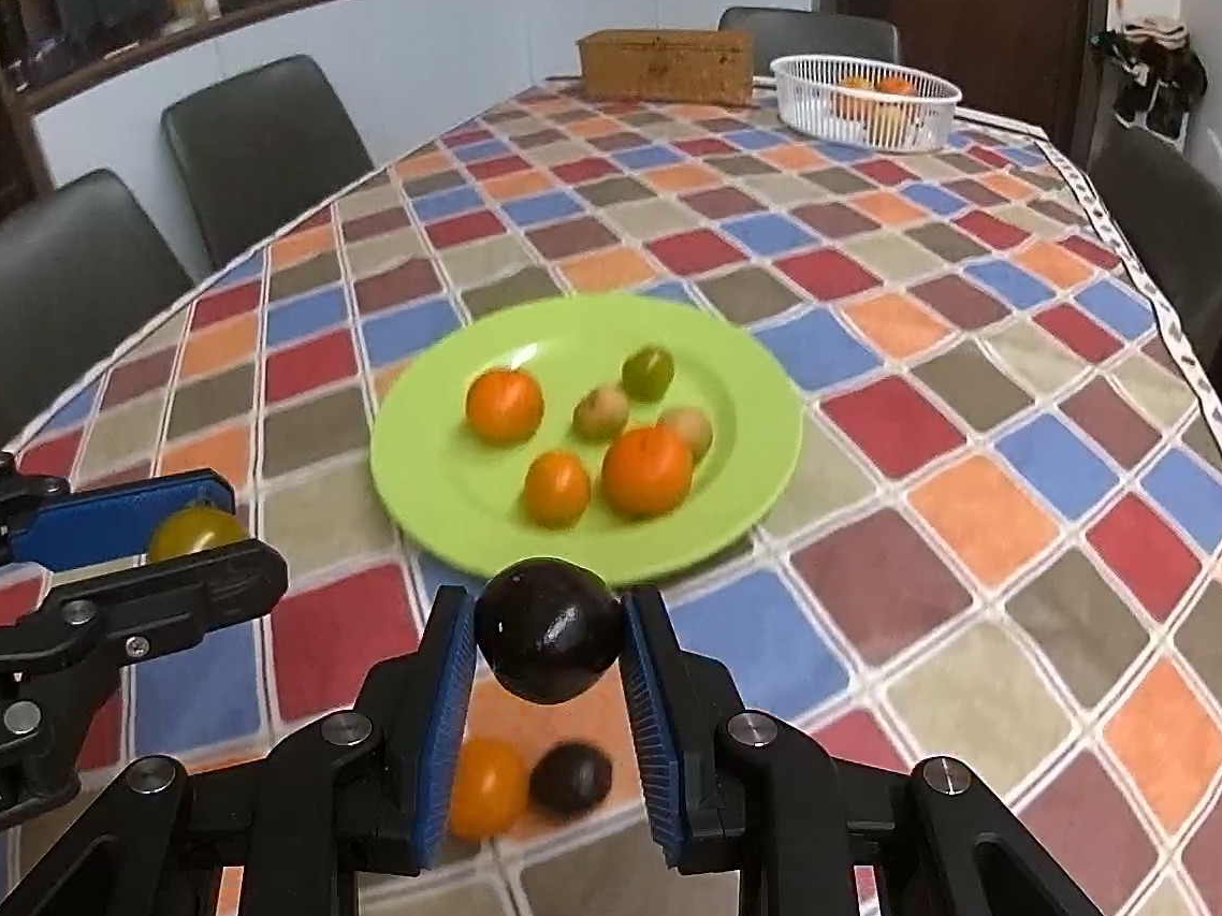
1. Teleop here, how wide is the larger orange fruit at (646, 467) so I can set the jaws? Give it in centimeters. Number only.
3.9
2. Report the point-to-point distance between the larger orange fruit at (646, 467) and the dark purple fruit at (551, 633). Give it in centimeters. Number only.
18.2
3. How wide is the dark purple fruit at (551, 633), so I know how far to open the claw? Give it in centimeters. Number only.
2.4
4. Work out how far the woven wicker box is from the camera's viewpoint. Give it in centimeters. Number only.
85.6
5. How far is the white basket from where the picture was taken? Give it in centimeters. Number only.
70.4
